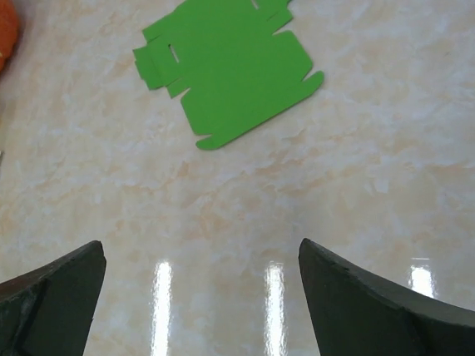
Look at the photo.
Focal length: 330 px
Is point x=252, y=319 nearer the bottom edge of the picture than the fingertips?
Yes.
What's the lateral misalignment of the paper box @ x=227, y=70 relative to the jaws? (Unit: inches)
Probably 1.0in right.
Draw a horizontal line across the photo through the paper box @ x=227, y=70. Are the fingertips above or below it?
In the photo, the fingertips are below the paper box @ x=227, y=70.
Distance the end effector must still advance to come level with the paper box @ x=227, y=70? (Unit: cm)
31.3cm along the approach axis.
